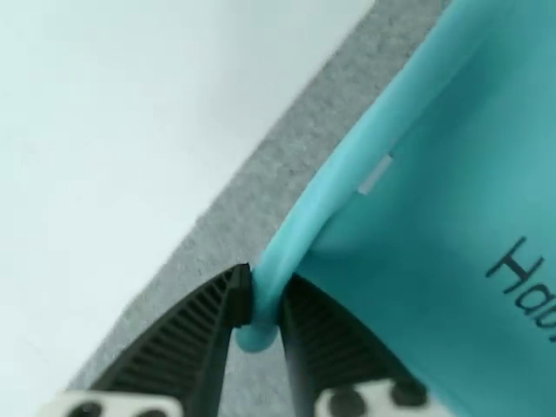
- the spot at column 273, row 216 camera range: 31 cm.
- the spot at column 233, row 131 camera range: 34 cm.
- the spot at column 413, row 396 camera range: 7 cm.
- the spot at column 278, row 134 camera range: 34 cm.
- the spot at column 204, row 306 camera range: 11 cm.
